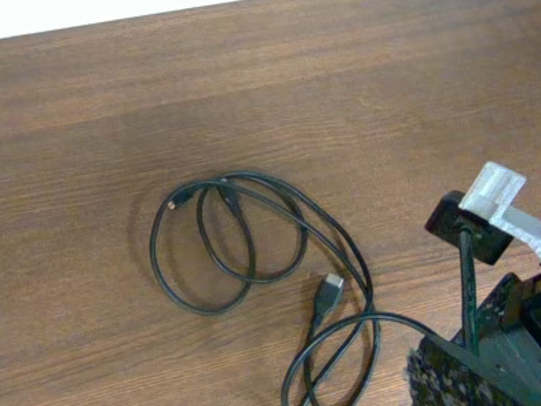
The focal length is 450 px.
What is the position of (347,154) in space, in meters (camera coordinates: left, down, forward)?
(-0.085, -0.055, 0.522)

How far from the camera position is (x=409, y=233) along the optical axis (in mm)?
492

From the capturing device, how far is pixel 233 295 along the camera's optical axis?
43.1 cm

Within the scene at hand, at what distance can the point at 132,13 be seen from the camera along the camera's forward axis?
558 mm

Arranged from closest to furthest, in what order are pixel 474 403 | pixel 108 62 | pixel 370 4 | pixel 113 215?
1. pixel 474 403
2. pixel 113 215
3. pixel 108 62
4. pixel 370 4

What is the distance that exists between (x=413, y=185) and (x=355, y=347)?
7.64 inches

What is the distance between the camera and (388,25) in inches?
24.52

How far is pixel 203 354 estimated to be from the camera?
0.403 meters

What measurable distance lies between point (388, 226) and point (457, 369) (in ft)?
1.357

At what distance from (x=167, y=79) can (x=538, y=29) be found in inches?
20.28

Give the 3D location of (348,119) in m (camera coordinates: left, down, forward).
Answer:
(-0.090, -0.099, 0.544)

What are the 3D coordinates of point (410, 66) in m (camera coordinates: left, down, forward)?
(-0.176, -0.174, 0.596)

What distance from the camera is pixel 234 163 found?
493 mm

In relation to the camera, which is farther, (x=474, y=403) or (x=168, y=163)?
(x=168, y=163)

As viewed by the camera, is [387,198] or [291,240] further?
[387,198]

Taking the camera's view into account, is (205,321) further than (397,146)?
No

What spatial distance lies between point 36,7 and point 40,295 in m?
0.345

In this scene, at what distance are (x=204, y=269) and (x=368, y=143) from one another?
240mm

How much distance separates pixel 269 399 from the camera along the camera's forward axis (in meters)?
0.397

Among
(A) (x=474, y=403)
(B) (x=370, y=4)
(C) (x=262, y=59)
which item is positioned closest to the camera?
(A) (x=474, y=403)

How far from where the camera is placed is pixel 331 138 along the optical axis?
1.733 ft

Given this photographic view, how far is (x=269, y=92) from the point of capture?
54.2 centimetres

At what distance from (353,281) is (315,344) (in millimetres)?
78
